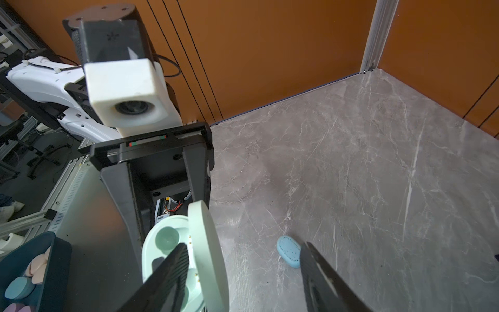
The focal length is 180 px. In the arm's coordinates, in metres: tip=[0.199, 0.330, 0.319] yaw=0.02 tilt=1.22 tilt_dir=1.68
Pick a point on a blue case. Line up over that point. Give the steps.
Blue case: pixel (288, 247)
Where the gripper would land: (279, 299)
Error right in the image ≈ 0.029 m
Error up in the image ≈ 0.071 m
Image right, in the arm's axes = (cos(yaw), sin(yaw)) = (cos(0.02), sin(0.02)) = (1.000, 0.020)
Image up, in the arm's axes = (-sin(yaw), cos(yaw)) = (-0.020, 1.000)
Move = error right × image right + error up × image up = 0.029 × (1.000, 0.020) + 0.071 × (-0.020, 1.000) = (0.028, 0.072) m
Goal = tip + move = (0.199, 0.330) + (0.028, 0.072) = (0.227, 0.402) m
Distance to move = √(0.028² + 0.072²) = 0.077 m
Lined up before moving (within 0.02 m)? 0.077 ≥ 0.02, so no
